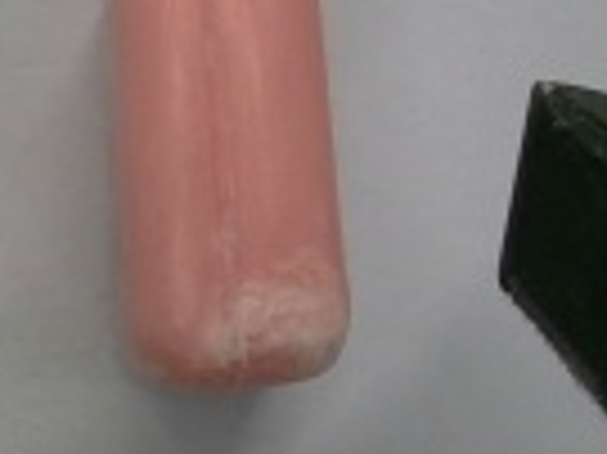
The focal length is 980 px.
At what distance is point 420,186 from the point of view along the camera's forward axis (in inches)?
7.58

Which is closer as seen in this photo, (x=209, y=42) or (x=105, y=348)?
(x=209, y=42)

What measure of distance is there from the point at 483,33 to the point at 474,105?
0.049 feet

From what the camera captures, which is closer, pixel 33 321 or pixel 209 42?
pixel 209 42

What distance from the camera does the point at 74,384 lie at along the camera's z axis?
17.2 centimetres

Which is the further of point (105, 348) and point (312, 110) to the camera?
point (105, 348)

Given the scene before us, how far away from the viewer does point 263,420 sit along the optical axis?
0.585ft

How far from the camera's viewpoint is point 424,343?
18.7cm

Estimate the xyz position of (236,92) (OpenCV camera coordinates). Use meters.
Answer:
(-0.009, -0.018, 0.131)

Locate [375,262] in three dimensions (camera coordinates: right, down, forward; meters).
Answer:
(0.012, 0.006, 0.188)

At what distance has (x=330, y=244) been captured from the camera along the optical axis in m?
0.133

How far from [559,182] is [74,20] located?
0.111m

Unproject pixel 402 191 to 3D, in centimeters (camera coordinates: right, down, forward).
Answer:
(1.8, -0.7, 19.1)

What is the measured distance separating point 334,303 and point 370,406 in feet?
0.186

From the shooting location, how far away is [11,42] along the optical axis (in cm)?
17.9

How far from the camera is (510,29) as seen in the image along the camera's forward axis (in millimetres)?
202

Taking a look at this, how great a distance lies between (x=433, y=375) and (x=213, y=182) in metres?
0.074

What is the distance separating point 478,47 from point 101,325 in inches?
3.60

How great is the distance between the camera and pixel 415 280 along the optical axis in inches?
7.45

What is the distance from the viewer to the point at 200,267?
127 millimetres

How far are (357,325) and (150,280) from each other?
0.211ft
